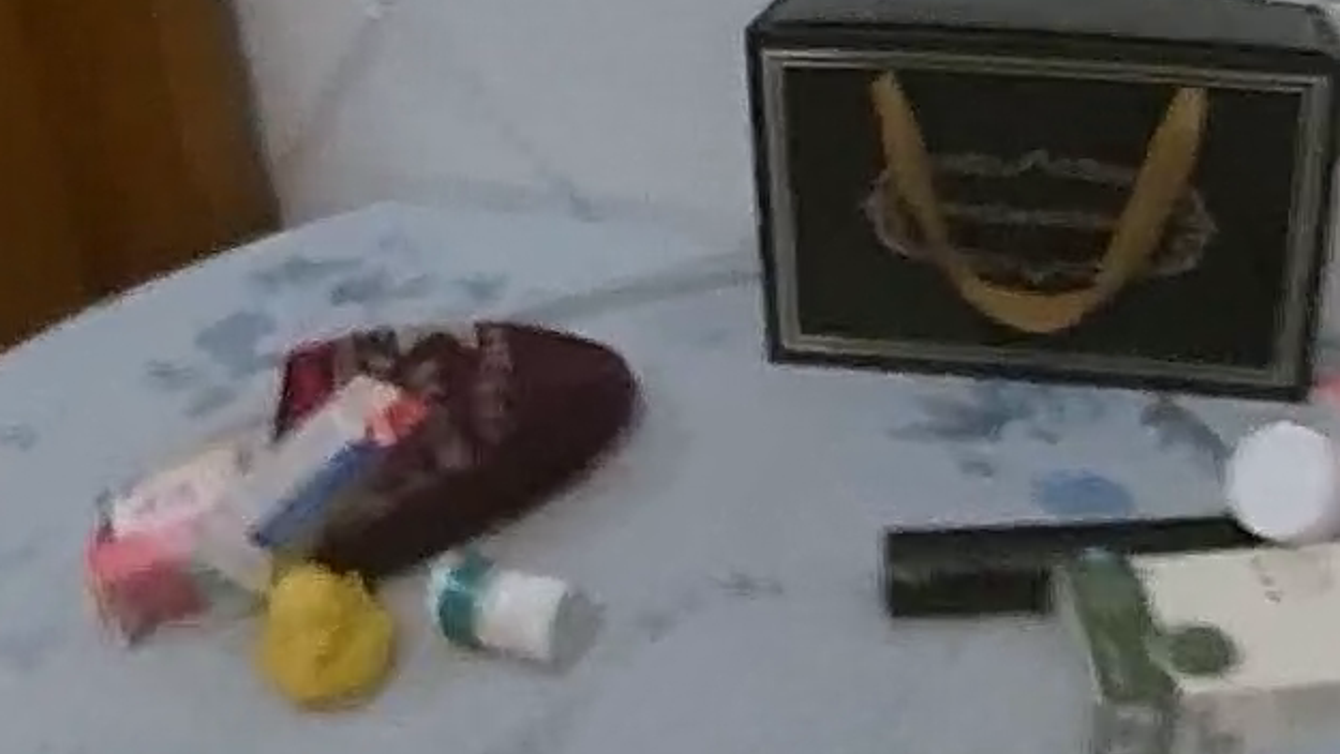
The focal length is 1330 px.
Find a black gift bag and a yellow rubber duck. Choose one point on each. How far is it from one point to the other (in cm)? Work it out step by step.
Black gift bag: at (1047, 204), depth ≈ 59.9 cm
Yellow rubber duck: at (322, 637), depth ≈ 47.1 cm
Difference in the image plane ≈ 34.7 cm
Depth difference = 59.9 - 47.1 = 12.8 cm
Total distance = √(difference in the image plane² + depth difference²) = √(34.7² + 12.8²) = 37.0 cm
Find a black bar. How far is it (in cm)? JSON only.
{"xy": [1036, 551], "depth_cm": 50.2}
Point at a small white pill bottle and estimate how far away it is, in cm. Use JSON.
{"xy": [511, 611], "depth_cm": 49.4}
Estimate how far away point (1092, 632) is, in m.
0.447
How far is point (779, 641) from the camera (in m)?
0.506
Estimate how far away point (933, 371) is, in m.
0.668
